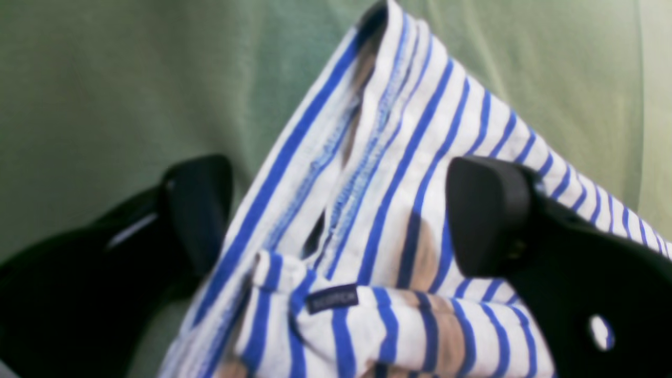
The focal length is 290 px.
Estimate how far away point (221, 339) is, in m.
0.101
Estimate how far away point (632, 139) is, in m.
0.212
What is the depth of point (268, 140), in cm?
12.1
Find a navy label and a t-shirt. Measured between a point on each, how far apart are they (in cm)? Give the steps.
Navy label: pixel (331, 298), depth ≈ 10.0 cm
T-shirt: pixel (398, 173), depth ≈ 12.6 cm
Difference in the image plane ≈ 5.4 cm
Depth difference = 12.6 − 10.0 = 2.6 cm
Total distance = √(difference in the image plane² + depth difference²) = √(5.4² + 2.6²) = 6.0 cm
